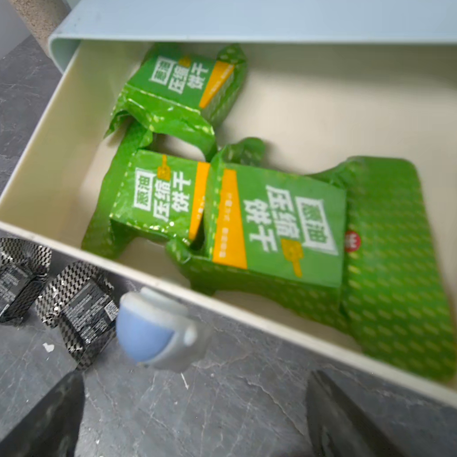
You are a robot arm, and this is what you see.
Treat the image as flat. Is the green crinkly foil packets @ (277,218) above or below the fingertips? Above
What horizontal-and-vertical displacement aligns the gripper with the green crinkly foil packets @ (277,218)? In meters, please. 0.025 metres right / 0.044 metres up
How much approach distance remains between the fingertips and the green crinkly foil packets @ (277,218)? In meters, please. About 0.020 metres
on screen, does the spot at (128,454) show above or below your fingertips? Below
